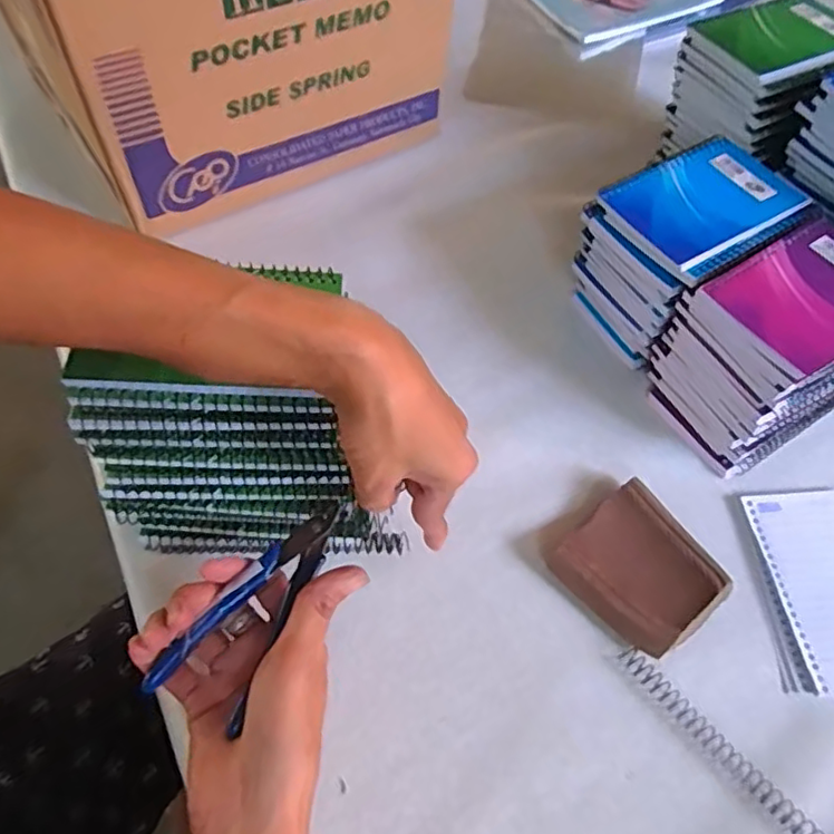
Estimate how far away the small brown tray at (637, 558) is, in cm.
42.2
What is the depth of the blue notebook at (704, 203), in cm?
46.3
